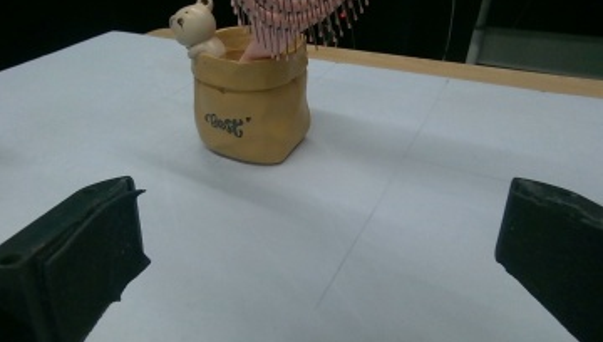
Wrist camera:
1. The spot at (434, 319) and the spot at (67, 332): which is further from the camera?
the spot at (434, 319)
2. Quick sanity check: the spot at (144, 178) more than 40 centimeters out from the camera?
no
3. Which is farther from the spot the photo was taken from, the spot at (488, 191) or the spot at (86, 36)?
the spot at (86, 36)
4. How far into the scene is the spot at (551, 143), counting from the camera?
26.3 centimeters
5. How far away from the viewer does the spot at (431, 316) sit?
16.0 centimeters
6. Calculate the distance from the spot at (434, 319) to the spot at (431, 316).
0.2 centimeters
